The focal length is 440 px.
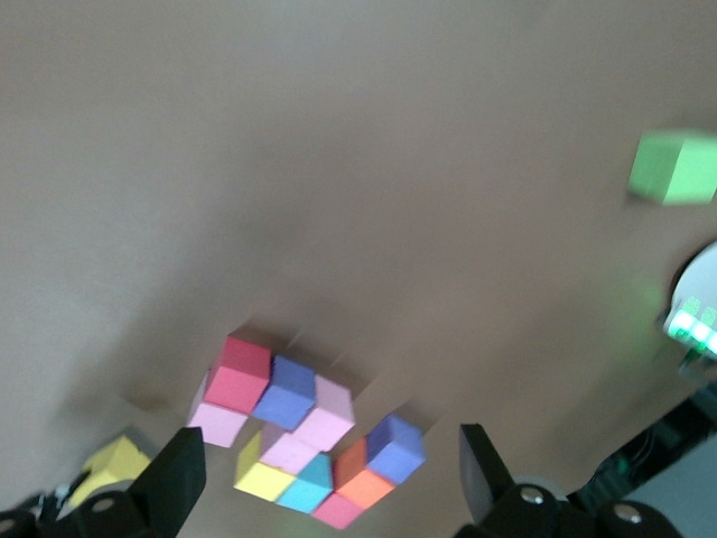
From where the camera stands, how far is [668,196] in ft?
1.559

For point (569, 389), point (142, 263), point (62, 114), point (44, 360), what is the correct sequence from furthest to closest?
1. point (569, 389)
2. point (44, 360)
3. point (142, 263)
4. point (62, 114)

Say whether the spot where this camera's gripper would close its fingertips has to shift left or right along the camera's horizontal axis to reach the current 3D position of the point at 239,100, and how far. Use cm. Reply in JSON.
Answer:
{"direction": "left", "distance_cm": 11.0}

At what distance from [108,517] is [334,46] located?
0.421 metres

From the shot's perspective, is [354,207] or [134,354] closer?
[354,207]

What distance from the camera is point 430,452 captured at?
2.314 ft

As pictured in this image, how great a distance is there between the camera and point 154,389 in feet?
1.891

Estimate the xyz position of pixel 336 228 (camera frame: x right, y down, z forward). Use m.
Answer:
(-0.028, -0.049, 0.503)

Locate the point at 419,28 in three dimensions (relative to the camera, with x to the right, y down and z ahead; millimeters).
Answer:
(57, -235, 418)

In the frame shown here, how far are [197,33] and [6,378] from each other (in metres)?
0.483

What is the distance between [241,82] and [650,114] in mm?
451

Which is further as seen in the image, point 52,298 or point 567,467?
point 567,467

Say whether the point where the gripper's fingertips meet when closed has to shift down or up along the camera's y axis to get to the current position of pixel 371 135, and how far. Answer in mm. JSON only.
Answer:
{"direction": "up", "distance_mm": 203}

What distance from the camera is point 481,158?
1.595ft

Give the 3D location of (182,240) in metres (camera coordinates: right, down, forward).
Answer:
(-0.202, -0.034, 0.487)

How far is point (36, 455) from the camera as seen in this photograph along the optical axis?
23.78 inches

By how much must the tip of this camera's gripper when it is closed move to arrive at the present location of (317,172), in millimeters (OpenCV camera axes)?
(-36, -167, 307)

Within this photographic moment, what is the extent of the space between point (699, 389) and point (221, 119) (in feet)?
2.759

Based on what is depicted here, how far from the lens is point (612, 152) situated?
1.652 ft

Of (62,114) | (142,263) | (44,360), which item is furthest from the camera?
(44,360)

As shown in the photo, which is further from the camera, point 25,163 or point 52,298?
point 52,298

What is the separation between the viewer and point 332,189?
0.482 m

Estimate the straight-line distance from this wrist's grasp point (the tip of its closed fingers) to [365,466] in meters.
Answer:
0.503

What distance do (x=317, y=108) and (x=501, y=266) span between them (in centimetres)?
29.8

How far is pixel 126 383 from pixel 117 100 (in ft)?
1.169

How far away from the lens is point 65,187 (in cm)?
44.5

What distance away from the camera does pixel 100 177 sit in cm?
44.4
